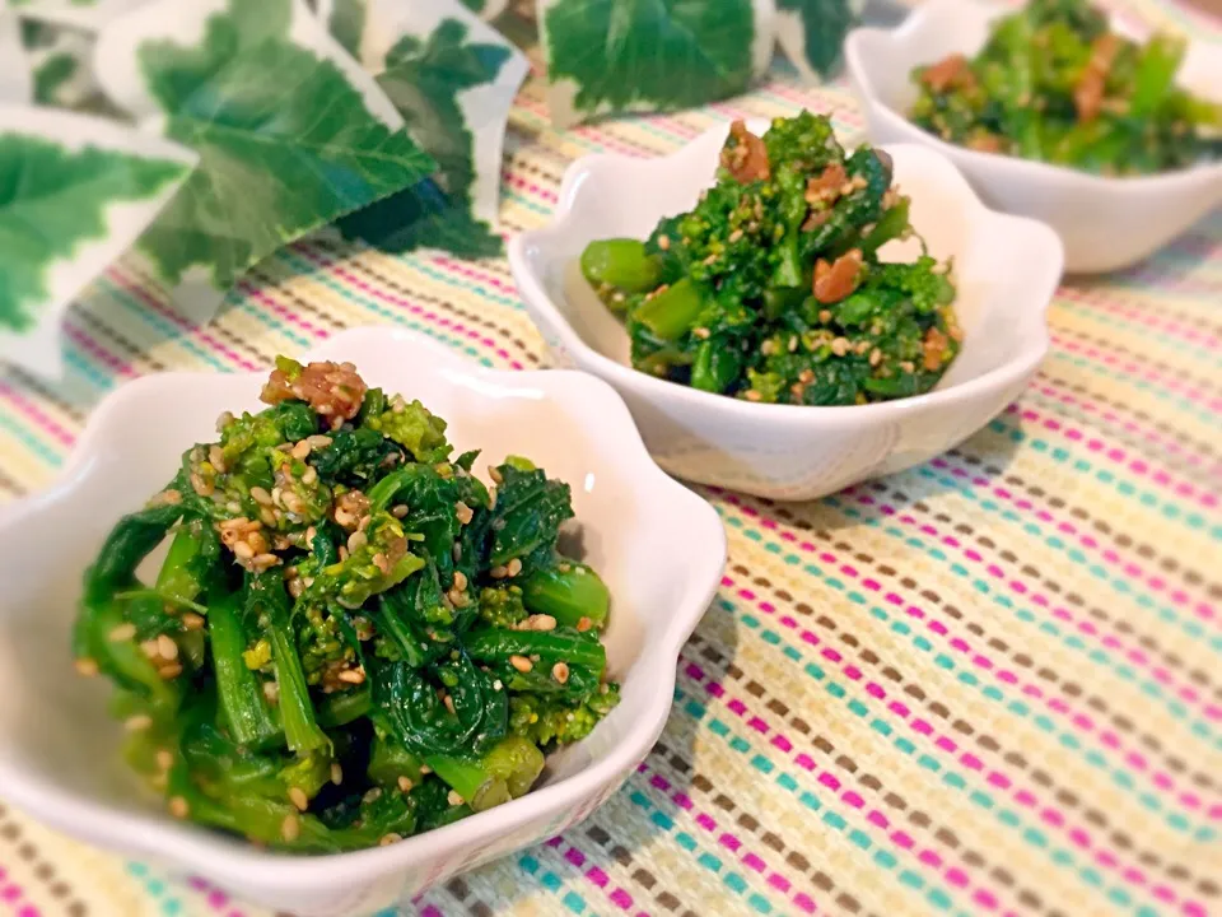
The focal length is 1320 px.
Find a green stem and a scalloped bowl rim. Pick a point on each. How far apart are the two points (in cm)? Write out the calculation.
Green stem: at (285, 664), depth ≈ 20.1 cm
Scalloped bowl rim: at (752, 409), depth ≈ 24.4 cm
Gap across the image ≈ 8.6 cm
Depth gap = 24.4 - 20.1 = 4.3 cm
Distance = sqrt(gap across the image^2 + depth gap^2) = sqrt(8.6^2 + 4.3^2) = 9.6 cm
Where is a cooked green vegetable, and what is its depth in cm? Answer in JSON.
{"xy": [346, 622], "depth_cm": 20.5}
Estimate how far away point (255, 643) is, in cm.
20.6
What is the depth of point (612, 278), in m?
0.286
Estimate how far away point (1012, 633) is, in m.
0.256
